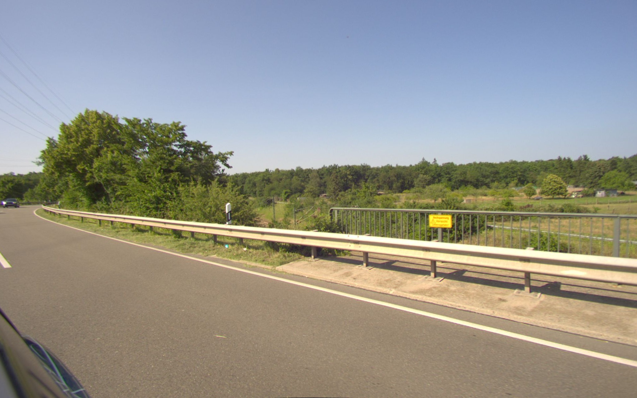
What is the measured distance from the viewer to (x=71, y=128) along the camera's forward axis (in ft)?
95.8

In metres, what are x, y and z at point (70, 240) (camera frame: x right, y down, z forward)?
(-8.83, 1.51, 12.02)

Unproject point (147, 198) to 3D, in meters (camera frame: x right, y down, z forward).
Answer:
(-9.67, 0.01, 19.22)

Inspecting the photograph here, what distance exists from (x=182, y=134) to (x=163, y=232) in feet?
41.6

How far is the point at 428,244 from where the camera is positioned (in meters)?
5.57

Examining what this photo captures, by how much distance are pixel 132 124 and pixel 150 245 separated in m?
16.4

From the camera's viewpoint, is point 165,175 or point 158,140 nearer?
point 165,175

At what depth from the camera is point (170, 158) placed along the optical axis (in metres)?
22.3

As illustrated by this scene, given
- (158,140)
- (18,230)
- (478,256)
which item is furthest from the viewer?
(478,256)

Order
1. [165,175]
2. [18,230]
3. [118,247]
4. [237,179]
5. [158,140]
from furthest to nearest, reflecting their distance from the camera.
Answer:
[237,179]
[158,140]
[165,175]
[18,230]
[118,247]

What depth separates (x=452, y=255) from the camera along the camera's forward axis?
157ft

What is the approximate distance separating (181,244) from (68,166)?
2952 centimetres

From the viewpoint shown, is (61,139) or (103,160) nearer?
(103,160)

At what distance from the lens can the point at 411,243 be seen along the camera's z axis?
531cm

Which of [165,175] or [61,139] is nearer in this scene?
[165,175]

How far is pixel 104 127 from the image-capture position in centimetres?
2955

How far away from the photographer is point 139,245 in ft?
34.4

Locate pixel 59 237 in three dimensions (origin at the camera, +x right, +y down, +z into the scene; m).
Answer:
(-9.80, 1.51, 12.77)

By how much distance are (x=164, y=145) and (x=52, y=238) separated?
12.3 metres

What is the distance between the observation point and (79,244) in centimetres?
1072

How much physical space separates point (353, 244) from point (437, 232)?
66.4ft

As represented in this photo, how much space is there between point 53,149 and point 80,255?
2756 cm

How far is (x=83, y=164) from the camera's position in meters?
28.9
